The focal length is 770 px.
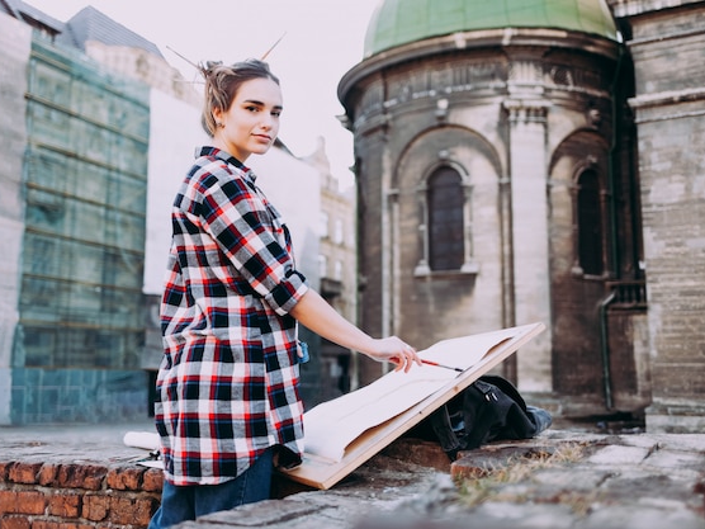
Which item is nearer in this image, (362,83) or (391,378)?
(391,378)

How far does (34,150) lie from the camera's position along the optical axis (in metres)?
20.6

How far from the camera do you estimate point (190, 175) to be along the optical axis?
8.95ft

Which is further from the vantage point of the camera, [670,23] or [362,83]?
[362,83]

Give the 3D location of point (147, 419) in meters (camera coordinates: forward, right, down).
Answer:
(22.58, -6.01, 4.54)

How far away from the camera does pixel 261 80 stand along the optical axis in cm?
284

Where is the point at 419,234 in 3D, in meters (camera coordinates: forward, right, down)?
(19.53, 1.68, -0.77)

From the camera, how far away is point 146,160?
24443 mm

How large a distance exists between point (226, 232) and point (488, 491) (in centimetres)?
120

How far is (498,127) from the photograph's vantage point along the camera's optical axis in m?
18.8

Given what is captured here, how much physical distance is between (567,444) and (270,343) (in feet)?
4.71

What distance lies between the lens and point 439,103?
63.0ft

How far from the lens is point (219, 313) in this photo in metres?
2.61

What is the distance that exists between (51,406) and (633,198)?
1605 centimetres

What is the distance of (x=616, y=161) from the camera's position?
778 inches

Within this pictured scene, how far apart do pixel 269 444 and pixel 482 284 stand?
16.3m

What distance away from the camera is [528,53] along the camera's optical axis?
18.8m

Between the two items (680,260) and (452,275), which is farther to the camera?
(452,275)

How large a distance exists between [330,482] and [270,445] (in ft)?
1.10

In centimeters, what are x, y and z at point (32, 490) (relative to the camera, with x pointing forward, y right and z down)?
(359, -149, 105)

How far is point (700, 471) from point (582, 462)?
379mm

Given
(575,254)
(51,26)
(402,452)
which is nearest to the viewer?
(402,452)

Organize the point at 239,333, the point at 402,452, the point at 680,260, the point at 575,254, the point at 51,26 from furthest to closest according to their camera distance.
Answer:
the point at 51,26 > the point at 575,254 > the point at 680,260 > the point at 402,452 > the point at 239,333
